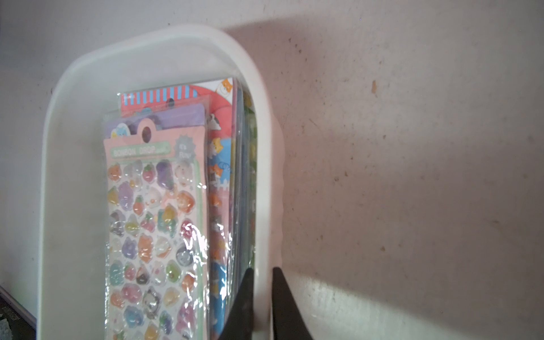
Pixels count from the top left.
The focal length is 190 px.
Operator: What depth does the camera see the shallow white plastic storage box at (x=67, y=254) at? Reply in plain English.
Robot: Estimated at 14.6 centimetres.
Operator: For alignment with the shallow white plastic storage box, would you move the gripper left or right? Reply in plain English.
Robot: Left, that's it.
